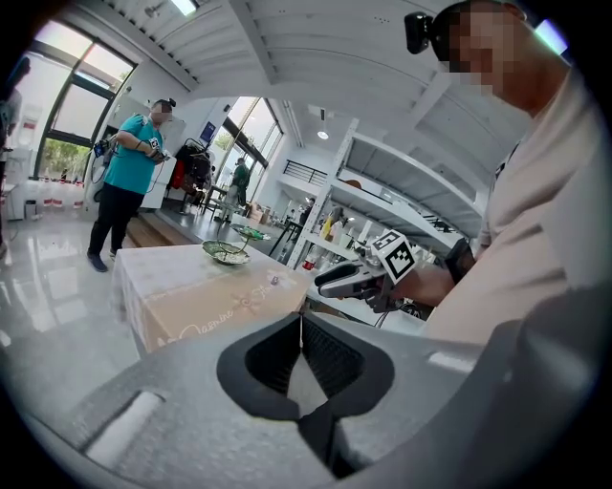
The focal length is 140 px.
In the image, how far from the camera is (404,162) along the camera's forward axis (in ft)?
2.996

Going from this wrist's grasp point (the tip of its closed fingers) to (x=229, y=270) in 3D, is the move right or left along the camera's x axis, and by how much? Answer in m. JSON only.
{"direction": "left", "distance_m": 0.337}

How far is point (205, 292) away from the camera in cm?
40.1

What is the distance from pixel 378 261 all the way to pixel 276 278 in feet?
1.884

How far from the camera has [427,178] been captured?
0.899 meters

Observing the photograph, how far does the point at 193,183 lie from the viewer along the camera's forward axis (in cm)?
236.2

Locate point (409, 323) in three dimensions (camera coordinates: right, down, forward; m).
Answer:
(1.097, 0.830, 1.166)

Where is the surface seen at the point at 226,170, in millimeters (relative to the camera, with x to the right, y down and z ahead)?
(-2480, -2351, 4123)

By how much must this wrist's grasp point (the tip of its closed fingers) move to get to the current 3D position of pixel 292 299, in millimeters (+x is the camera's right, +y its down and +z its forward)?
(-53, 198, 500)

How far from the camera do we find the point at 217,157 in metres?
3.552

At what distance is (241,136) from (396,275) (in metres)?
5.558

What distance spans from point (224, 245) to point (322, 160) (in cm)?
706.0

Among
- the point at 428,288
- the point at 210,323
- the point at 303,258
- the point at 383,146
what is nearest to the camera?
the point at 428,288

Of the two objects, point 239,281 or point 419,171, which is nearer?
point 239,281

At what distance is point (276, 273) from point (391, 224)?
122.9 centimetres

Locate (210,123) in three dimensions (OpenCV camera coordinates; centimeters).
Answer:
(-218.4, -284.6, 252.8)

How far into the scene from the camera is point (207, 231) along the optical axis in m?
2.279

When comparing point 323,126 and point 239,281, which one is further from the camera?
point 323,126

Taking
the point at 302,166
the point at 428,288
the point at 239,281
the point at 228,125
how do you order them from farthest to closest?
the point at 302,166 > the point at 228,125 > the point at 239,281 > the point at 428,288

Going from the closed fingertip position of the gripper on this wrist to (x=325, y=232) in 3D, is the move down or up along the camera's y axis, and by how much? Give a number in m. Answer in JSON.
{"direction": "up", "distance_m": 0.141}

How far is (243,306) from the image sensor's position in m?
0.436

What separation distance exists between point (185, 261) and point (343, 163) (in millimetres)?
1567

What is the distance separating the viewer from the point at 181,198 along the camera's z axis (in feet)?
9.269

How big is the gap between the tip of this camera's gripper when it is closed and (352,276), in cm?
17.8

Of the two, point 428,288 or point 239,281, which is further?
point 239,281

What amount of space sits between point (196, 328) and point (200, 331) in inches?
0.58

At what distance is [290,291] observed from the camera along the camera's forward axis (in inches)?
26.28
